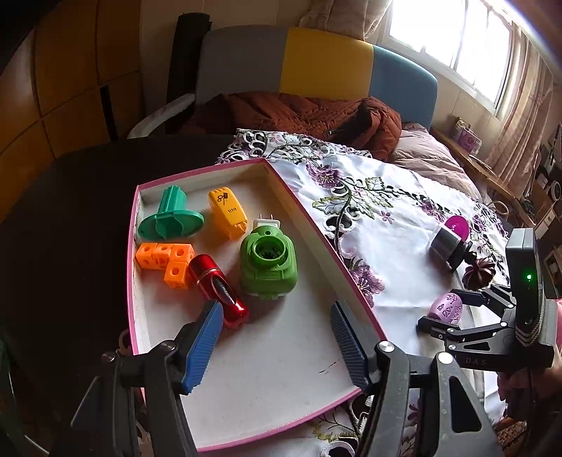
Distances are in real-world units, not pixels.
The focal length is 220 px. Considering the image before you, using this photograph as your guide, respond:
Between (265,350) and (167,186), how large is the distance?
234mm

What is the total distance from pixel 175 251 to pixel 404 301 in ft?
0.81

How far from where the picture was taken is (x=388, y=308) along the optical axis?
19.8cm

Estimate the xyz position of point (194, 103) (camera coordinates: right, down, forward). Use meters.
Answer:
(-0.370, -0.637, 0.768)

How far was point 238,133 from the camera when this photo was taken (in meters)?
0.37

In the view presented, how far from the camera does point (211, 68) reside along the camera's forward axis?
664 millimetres

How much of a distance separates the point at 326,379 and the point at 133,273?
19.7 centimetres

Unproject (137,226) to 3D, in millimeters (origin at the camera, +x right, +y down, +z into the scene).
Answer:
(-160, -22, 213)

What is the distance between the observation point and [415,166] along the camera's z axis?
1.732 ft

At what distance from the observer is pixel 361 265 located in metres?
0.23

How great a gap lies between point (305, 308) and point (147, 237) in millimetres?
184

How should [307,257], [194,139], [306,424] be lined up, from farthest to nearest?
1. [194,139]
2. [307,257]
3. [306,424]

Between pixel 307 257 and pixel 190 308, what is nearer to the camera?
pixel 190 308

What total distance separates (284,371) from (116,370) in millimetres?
131

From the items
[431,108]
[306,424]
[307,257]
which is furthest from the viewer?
[431,108]

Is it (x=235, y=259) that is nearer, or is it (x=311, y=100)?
(x=235, y=259)

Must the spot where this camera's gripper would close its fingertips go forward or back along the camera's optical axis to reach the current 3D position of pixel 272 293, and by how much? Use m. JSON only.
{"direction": "forward", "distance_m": 0.045}

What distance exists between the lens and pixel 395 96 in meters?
0.68

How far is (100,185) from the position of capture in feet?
0.95

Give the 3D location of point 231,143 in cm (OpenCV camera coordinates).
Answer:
(-8.7, -19.9, 38.3)

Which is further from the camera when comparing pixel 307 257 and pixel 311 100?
pixel 311 100

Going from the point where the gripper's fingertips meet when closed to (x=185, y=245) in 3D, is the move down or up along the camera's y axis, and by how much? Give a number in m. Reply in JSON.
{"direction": "up", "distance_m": 0.035}

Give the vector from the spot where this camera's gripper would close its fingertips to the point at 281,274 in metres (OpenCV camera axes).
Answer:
(0.004, -0.012, 0.041)

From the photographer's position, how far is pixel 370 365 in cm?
6.6

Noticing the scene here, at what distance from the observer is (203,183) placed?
277mm

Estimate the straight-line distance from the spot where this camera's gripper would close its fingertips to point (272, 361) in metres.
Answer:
0.07

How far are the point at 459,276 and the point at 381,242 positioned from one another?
155mm
